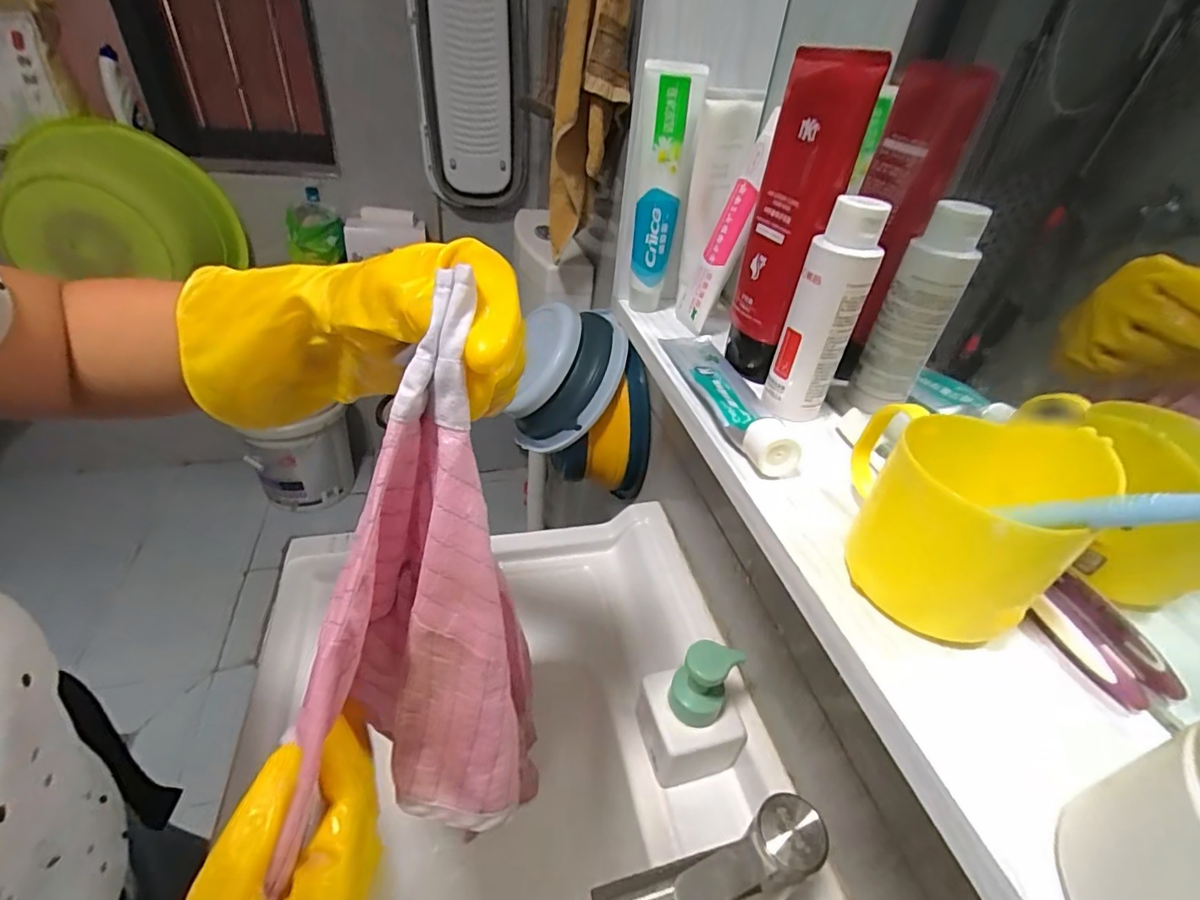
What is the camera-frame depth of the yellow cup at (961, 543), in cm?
22.2
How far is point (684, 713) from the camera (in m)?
0.44
